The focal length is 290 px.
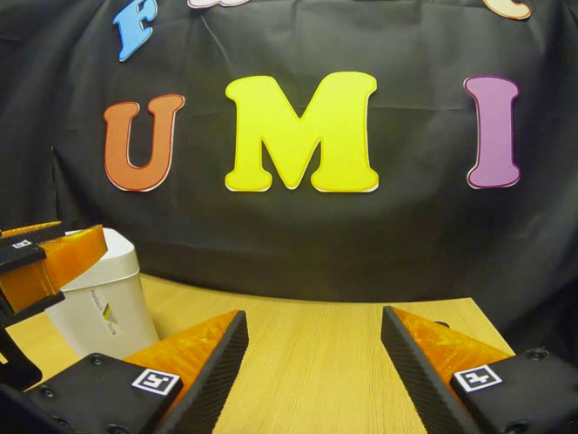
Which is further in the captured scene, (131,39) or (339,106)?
(131,39)

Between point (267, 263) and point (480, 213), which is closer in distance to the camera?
point (480, 213)

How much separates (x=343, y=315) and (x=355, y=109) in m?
0.565

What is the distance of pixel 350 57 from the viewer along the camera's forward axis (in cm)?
55.3

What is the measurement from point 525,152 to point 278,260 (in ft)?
2.336

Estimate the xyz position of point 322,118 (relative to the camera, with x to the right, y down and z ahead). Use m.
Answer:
(0.073, -0.253, 0.589)

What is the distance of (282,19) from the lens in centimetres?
57.5

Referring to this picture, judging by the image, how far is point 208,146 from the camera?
2.216 ft

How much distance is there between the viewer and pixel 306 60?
0.578 metres

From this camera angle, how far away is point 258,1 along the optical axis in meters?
0.577

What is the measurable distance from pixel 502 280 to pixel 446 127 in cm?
50.6

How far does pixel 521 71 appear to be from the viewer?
435mm

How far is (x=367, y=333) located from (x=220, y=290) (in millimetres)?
434

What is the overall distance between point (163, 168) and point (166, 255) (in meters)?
0.289

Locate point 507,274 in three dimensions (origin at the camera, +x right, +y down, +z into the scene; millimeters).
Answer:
(594, 205, 583)

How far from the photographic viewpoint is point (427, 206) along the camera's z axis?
1.902 ft

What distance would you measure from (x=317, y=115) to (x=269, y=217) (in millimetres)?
295

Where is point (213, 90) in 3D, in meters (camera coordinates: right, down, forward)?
(-0.209, -0.373, 0.649)

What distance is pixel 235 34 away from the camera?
23.99 inches

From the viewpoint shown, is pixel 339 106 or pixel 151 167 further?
pixel 151 167

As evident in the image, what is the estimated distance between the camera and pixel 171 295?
73.5cm
